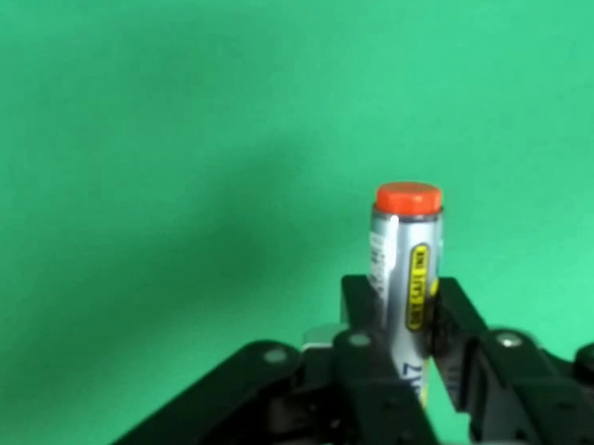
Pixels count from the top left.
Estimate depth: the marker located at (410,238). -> ~15.1 cm.
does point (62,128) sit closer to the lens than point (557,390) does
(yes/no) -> No.
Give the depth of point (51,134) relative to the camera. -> ~25.6 cm.
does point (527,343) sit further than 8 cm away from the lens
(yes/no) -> Yes.
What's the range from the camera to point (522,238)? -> ~27.8 cm.
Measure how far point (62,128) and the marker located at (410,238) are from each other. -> ~17.3 cm.
